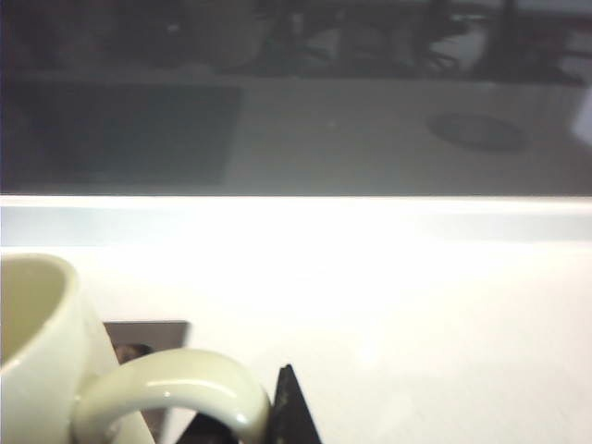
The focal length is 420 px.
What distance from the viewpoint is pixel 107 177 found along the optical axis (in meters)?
0.416

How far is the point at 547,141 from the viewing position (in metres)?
0.421

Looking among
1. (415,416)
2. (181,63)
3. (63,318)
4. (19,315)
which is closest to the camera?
(63,318)

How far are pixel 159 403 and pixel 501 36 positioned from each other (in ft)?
1.310

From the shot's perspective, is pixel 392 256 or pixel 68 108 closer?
pixel 68 108

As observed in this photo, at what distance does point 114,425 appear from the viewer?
81 millimetres

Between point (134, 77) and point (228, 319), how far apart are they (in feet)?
0.740

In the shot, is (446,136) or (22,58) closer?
(22,58)

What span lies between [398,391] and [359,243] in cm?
17.4

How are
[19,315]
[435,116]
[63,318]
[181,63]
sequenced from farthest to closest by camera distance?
1. [435,116]
2. [181,63]
3. [19,315]
4. [63,318]

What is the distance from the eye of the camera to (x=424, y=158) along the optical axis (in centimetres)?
42.4

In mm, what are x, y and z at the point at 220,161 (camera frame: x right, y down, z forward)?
(-80, -58, 415)

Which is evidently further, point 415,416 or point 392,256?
point 392,256

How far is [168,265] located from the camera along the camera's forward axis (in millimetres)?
426

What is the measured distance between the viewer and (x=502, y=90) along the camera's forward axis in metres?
0.390

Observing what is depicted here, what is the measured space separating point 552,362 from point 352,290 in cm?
17.2

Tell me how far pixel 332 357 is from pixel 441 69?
0.875ft

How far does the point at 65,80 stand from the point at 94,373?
1.162 feet

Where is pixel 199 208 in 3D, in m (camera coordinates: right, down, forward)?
(-0.102, -0.012, 0.420)

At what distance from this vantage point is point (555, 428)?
0.948 ft

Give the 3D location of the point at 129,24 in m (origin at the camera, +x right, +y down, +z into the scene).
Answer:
(-0.140, -0.159, 0.343)

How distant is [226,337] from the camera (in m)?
0.350

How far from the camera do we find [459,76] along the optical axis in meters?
0.380
